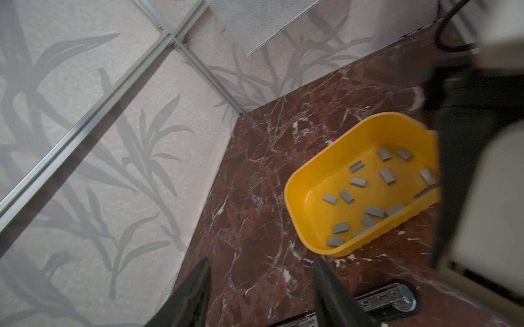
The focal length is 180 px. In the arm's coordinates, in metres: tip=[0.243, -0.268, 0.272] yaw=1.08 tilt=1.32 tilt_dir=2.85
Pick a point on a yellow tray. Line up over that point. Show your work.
Yellow tray: pixel (388, 130)
Going straight down, the gripper lands at: (380, 321)
Gap right in the image ≈ 0.129 m
Gap up in the image ≈ 0.246 m
Image right, in the arm's axes = (cos(yaw), sin(yaw)) = (cos(1.08), sin(1.08)) = (0.471, 0.882)
Image up, in the arm's axes = (-sin(yaw), cos(yaw)) = (-0.882, 0.471)
Move = gap right × image right + gap up × image up = 0.129 × (0.471, 0.882) + 0.246 × (-0.882, 0.471) = (-0.156, 0.230) m
New position = tip + move = (0.243, -0.268) + (-0.156, 0.230) = (0.087, -0.038) m
Length of the move = √((-0.156)² + 0.230²) = 0.278 m
Lined up before the move (within 0.02 m)? 0.278 ≥ 0.02, so no
